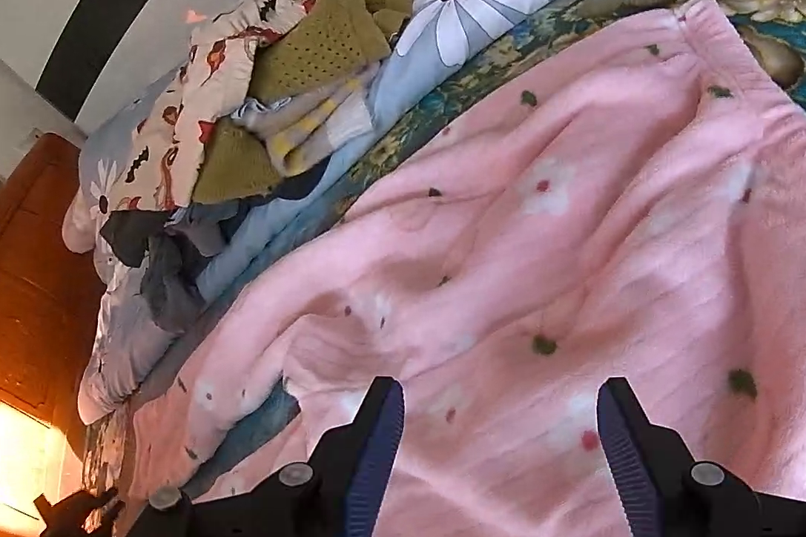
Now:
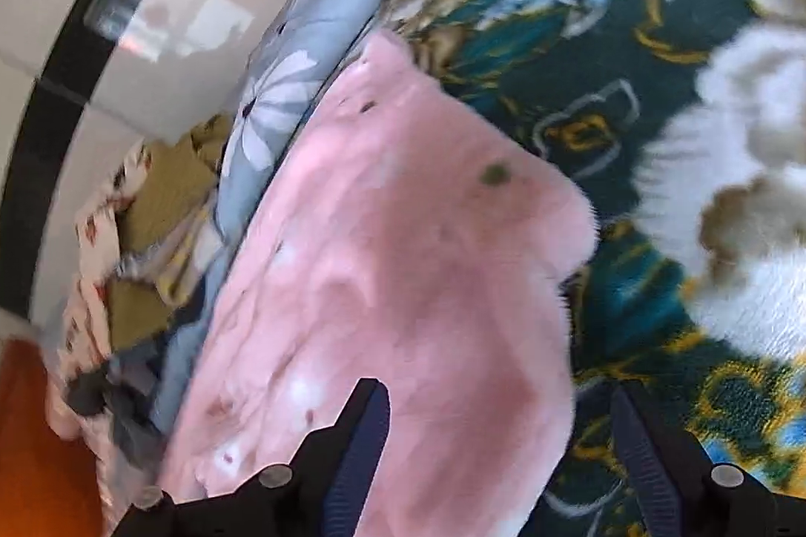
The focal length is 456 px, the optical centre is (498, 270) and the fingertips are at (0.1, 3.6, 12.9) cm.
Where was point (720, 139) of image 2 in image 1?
out of view
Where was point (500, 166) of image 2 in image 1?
out of view
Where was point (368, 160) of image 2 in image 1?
[721, 158]
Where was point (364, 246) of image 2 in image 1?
[712, 264]
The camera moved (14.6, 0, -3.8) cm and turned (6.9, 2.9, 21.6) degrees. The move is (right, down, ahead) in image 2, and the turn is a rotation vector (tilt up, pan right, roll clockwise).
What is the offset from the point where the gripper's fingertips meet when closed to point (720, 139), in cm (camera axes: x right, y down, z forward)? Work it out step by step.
Same point in image 1: out of view, so can't triangulate
Depth ≈ 13.6 cm
Right of the camera ≈ 7.5 cm
Down from the camera ≈ -4.4 cm
Offset = (right, down, depth) - fingertips = (7.5, -4.4, 13.6) - (0.1, 3.6, 12.9) = (7.4, -8.0, 0.7) cm
Would the fingertips close on that exact spot? no
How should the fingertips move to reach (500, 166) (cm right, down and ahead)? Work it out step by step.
Same point in image 1: out of view, so can't triangulate
Depth ≈ 16.3 cm
Right of the camera = (x - centre x) · depth / focal length = (500 - 498) · 16.3 / 456 = 0.1 cm
Down from the camera = (y - centre y) · depth / focal length = (166 - 270) · 16.3 / 456 = -3.7 cm
Offset = (right, down, depth) - fingertips = (0.1, -3.7, 16.3) - (0.1, 3.6, 12.9) = (0.0, -7.3, 3.4) cm
Would the fingertips close on that exact spot? no
